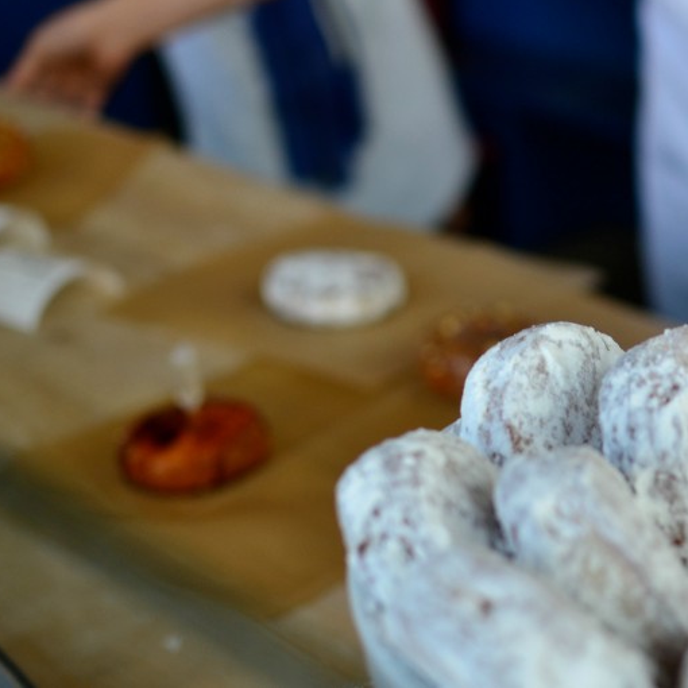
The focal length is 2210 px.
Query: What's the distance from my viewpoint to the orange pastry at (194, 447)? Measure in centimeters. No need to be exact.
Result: 115 centimeters, roughly.
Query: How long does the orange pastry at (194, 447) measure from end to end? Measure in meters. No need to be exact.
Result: Approximately 0.08 meters.
